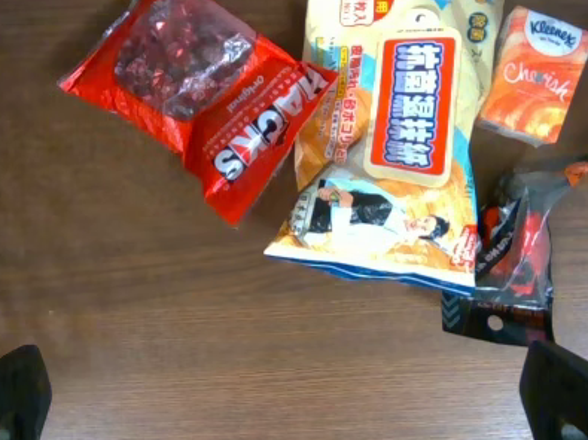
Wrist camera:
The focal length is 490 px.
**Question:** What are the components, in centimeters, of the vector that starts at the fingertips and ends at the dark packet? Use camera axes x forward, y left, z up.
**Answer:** [20.0, -13.8, 0.1]

